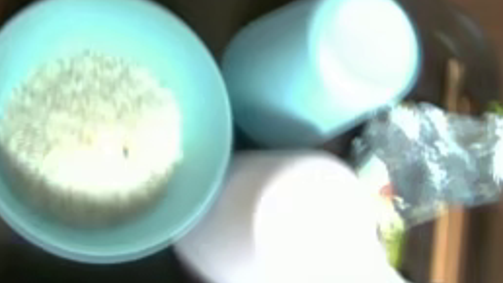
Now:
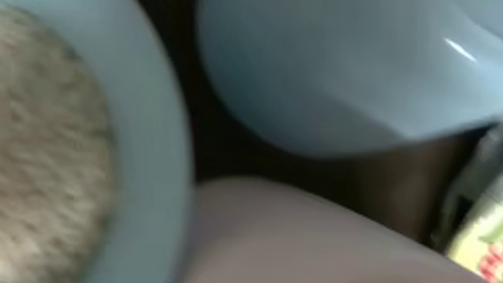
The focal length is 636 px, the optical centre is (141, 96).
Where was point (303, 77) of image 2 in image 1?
[277, 98]
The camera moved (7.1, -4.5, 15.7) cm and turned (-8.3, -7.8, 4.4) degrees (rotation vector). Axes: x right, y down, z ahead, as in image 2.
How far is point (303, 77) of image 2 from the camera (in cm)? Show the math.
Match in image 1: (277, 98)
Lens distortion: small
Corrected for the turn = (277, 98) rotated by (8.3, 7.8, -4.4) degrees = (369, -11)
Parallax in y = -11 - 77 = -88 px
Pixels from centre = -11 - 96 = -107 px
Depth = (focal length · move down - pixels from centre · move ahead) / parallax = (636 · (-4.5) - (-107) · 15.7) / (-88) = (-2862 - (-1679.9)) / (-88) = -1182.1 / (-88) = 13.4 cm
